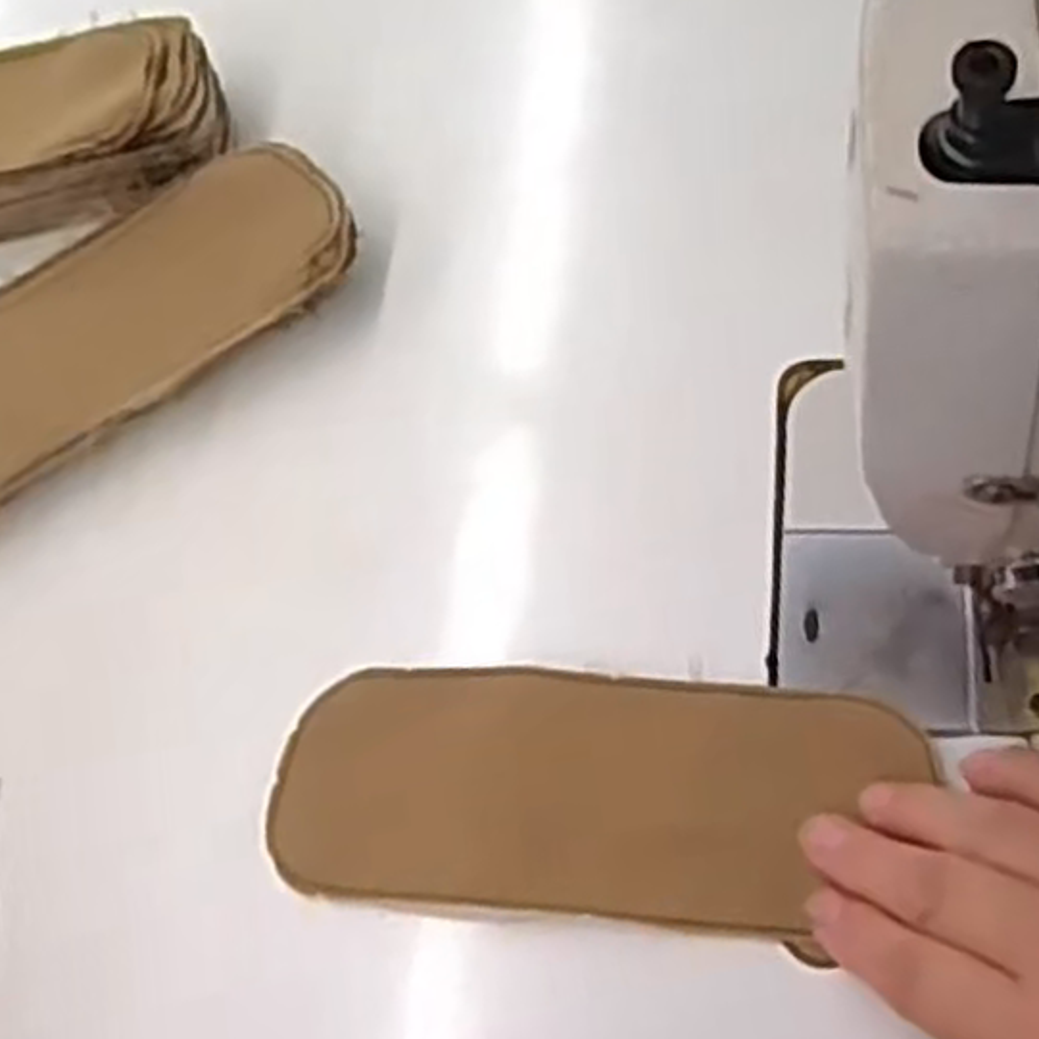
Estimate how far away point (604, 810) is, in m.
0.378
